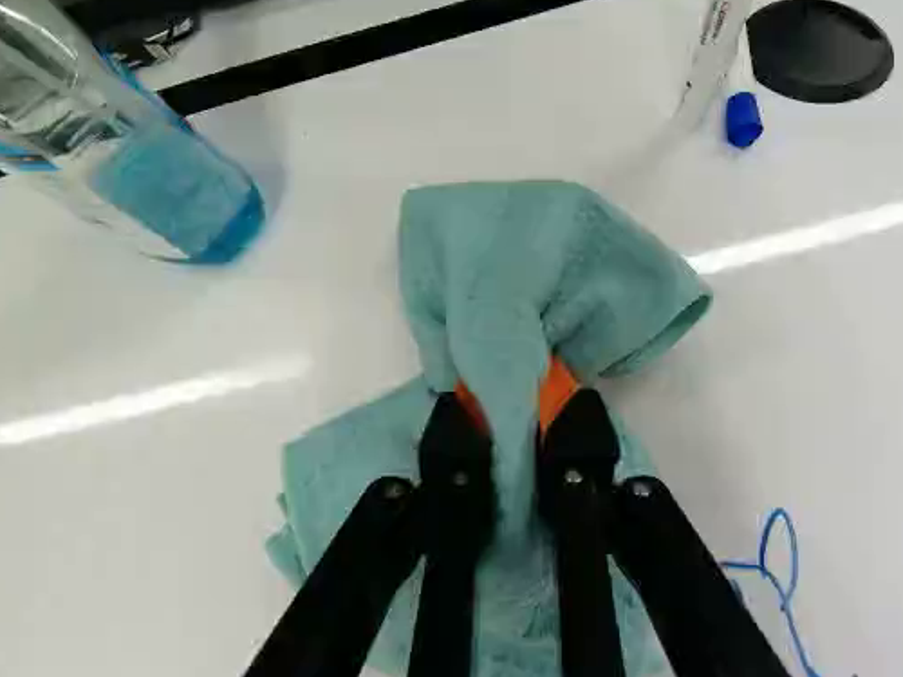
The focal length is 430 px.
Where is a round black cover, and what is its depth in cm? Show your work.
Pixel: (817, 53)
Endpoints: (750, 51), (893, 51)
Size in the image = 893 − 750 = 143 px
Physical size ≈ 8.5 cm
Distance = focal length × physical size ÷ size in the image = 430 × 8.5 ÷ 143 = 25.6 cm
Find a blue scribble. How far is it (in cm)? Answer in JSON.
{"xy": [795, 627], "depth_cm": 16.7}
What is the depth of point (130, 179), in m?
0.188
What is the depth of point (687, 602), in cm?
9.5
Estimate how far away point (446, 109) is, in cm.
28.0
